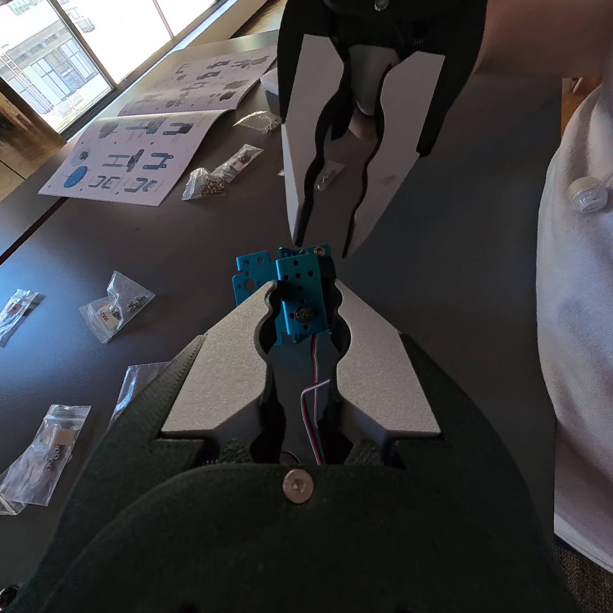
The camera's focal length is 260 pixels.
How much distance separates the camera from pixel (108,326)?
23.0 centimeters.
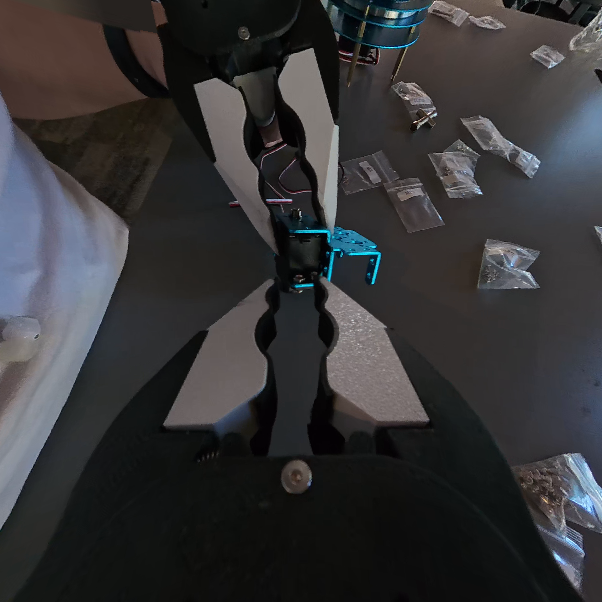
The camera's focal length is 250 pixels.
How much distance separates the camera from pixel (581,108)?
36.7 centimeters.
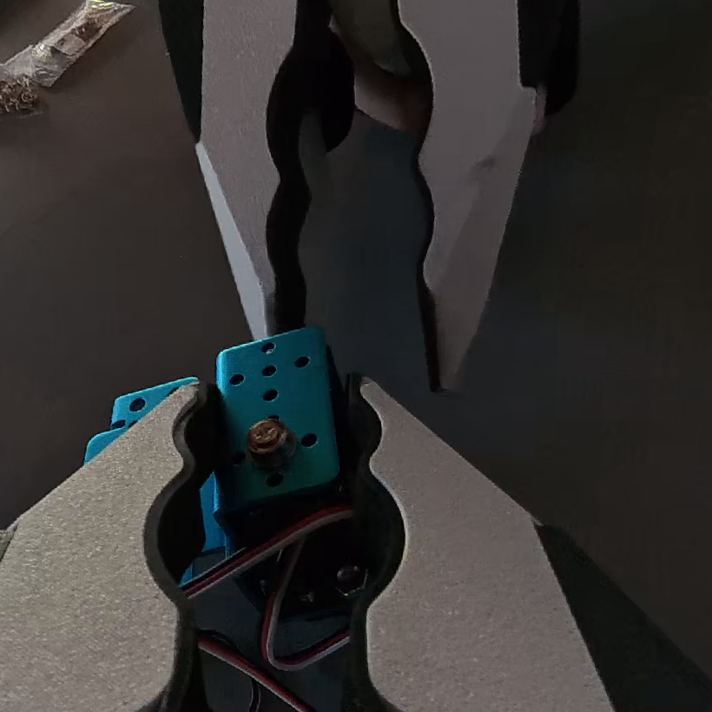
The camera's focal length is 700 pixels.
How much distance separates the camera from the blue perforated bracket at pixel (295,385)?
13.7 centimeters.
